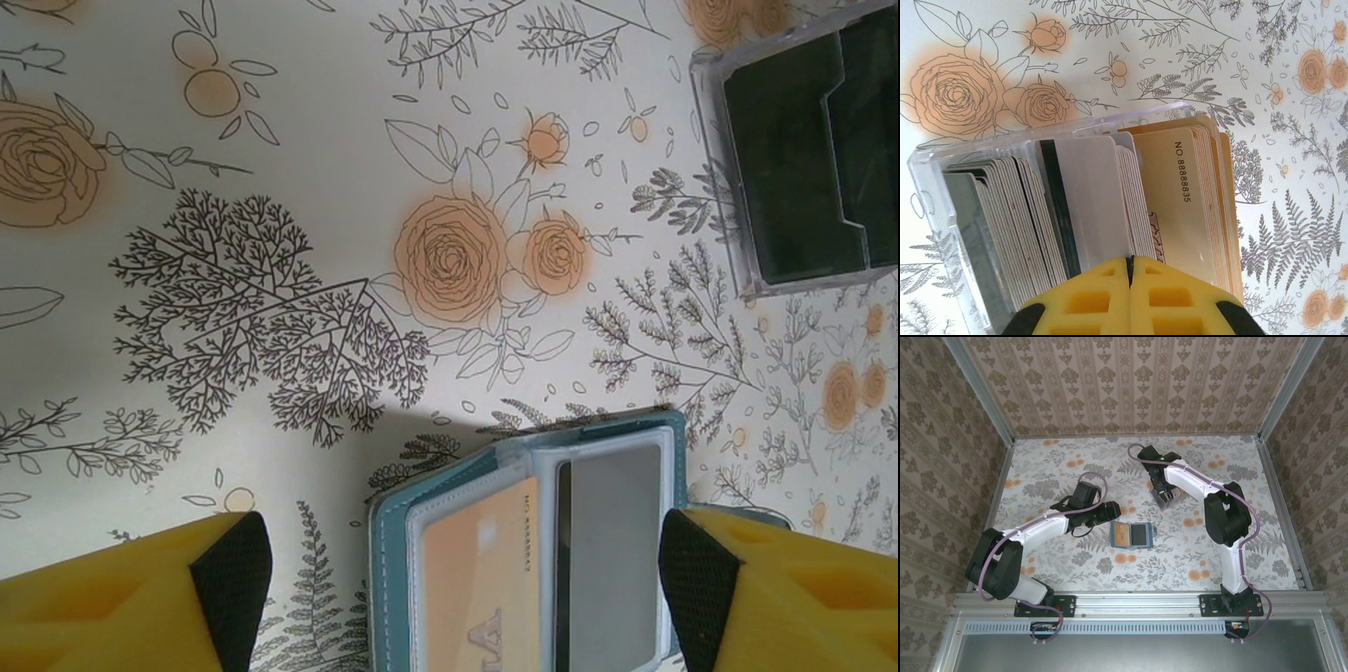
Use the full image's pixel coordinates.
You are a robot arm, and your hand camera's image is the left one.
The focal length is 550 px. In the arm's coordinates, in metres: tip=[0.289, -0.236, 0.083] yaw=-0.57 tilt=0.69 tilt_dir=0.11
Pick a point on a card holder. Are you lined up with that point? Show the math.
Card holder: at (526, 547)
Going straight down, the gripper lands at: (328, 455)
Offset right in the picture: about 0.058 m
Offset up in the picture: about -0.035 m
Picture right, in the arm's axes = (cos(yaw), sin(yaw)) = (cos(-0.57), sin(-0.57)) = (0.842, -0.540)
Picture up, in the arm's axes = (-sin(yaw), cos(yaw)) = (0.540, 0.842)
Move = offset right * picture right + offset up * picture up = 0.058 * (0.842, -0.540) + (-0.035) * (0.540, 0.842) = (0.030, -0.061) m
Target = tip + move = (0.289, -0.236) + (0.030, -0.061) = (0.319, -0.297) m
Length of the move = sqrt(0.030^2 + (-0.061)^2) = 0.068 m
Lined up (within 0.02 m)? 0.068 >= 0.02, so no
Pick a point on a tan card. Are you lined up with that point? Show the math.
Tan card: at (478, 588)
Going straight down, the gripper lands at: (328, 455)
Offset right in the picture: about 0.034 m
Offset up in the picture: about -0.039 m
Picture right, in the arm's axes = (cos(yaw), sin(yaw)) = (cos(-0.57), sin(-0.57)) = (0.842, -0.540)
Picture up, in the arm's axes = (-sin(yaw), cos(yaw)) = (0.540, 0.842)
Move = offset right * picture right + offset up * picture up = 0.034 * (0.842, -0.540) + (-0.039) * (0.540, 0.842) = (0.008, -0.051) m
Target = tip + move = (0.289, -0.236) + (0.008, -0.051) = (0.297, -0.287) m
Length of the move = sqrt(0.008^2 + (-0.051)^2) = 0.052 m
Lined up (within 0.02 m)? 0.052 >= 0.02, so no
